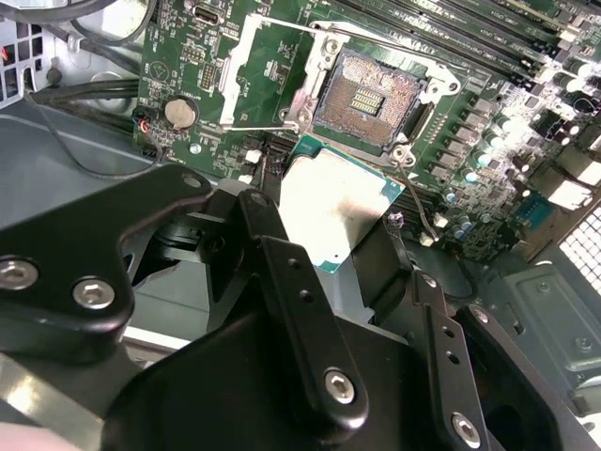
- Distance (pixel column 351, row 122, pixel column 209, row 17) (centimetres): 10.6
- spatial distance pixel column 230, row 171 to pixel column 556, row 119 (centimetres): 22.4
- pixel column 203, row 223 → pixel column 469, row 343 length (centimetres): 8.6
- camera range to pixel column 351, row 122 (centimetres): 24.9
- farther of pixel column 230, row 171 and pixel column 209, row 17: pixel column 230, row 171
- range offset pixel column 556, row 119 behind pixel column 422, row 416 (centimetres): 16.7
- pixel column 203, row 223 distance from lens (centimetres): 10.7
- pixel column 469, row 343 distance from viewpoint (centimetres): 11.1
